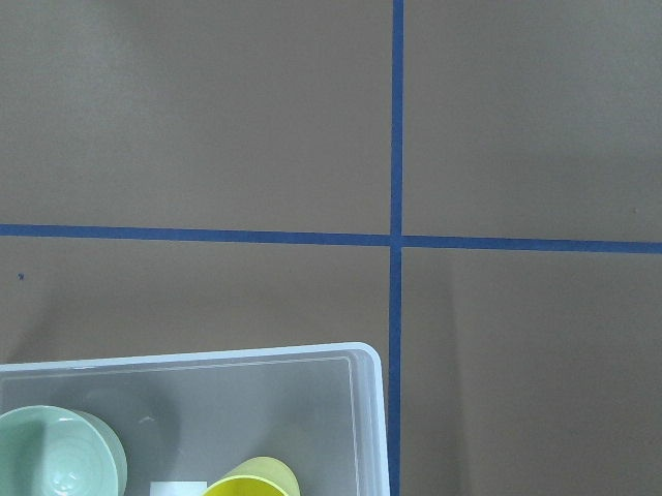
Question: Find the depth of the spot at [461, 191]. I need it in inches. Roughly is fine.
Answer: Close to 16 in.

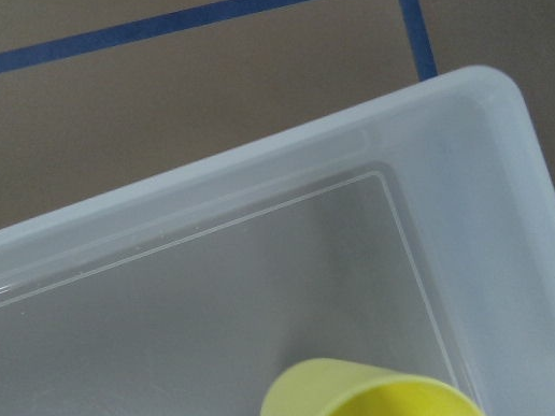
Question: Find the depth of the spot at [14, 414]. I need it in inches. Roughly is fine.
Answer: Close to 9 in.

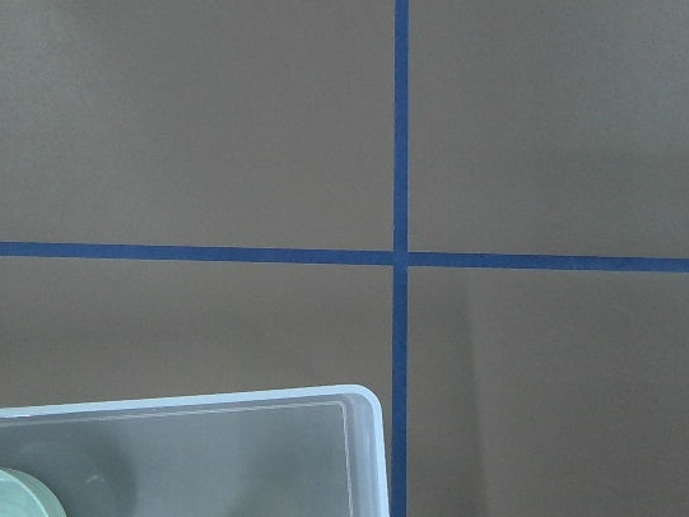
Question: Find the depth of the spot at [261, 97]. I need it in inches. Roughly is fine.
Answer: Close to 17 in.

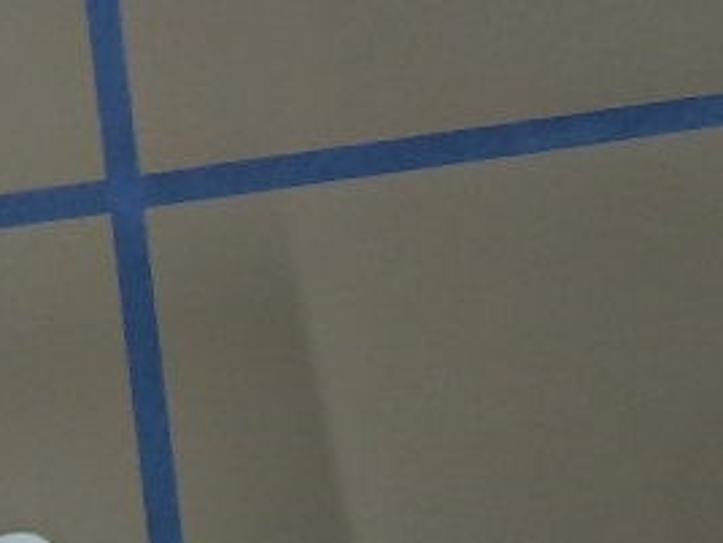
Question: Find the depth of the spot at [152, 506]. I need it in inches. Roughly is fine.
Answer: Close to 14 in.

